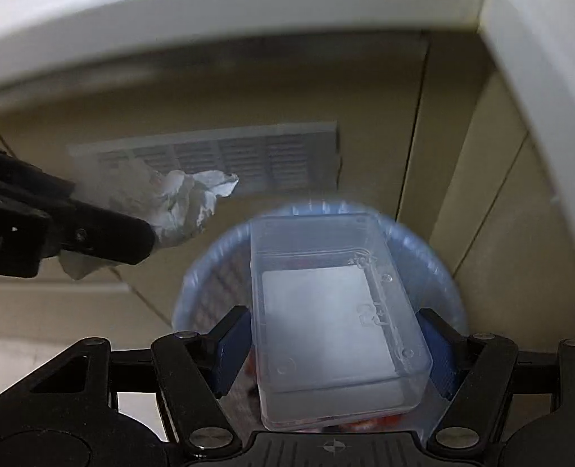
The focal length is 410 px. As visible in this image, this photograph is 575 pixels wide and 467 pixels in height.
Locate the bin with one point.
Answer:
[200,282]

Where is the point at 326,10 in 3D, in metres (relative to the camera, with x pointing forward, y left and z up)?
(0.197, -0.018, 0.116)

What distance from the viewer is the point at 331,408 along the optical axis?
12.0cm

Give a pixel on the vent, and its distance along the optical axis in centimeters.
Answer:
(221, 159), 33.7 centimeters

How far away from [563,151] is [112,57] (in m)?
0.27

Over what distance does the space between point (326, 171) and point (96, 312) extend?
1.753 ft

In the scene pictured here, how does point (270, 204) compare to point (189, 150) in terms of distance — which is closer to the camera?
point (189, 150)

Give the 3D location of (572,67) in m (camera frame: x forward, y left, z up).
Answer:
(0.122, -0.106, 0.062)

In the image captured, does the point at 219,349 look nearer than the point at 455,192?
Yes

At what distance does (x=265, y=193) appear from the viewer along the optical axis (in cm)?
37.4

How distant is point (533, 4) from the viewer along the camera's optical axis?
0.478 ft

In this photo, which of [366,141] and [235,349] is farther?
[366,141]

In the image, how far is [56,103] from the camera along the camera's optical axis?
0.28 metres

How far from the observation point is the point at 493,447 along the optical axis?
0.05m

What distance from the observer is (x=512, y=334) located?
9.29 inches

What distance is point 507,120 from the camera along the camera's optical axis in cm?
22.7

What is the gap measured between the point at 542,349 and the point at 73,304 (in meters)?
0.69

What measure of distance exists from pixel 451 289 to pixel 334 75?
0.648 feet

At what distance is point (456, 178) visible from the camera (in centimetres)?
34.2
